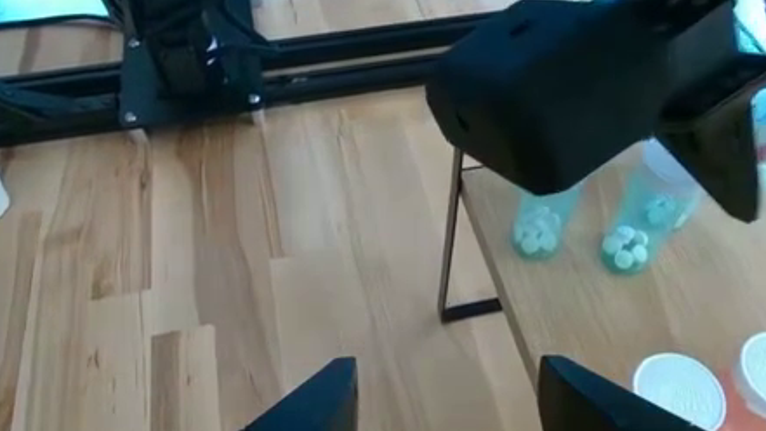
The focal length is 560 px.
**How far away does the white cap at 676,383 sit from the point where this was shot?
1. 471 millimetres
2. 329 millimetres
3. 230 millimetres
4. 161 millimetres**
4

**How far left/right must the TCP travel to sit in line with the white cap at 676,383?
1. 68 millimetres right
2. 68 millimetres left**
1

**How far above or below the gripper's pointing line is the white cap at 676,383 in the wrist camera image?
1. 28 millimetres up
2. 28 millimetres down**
2

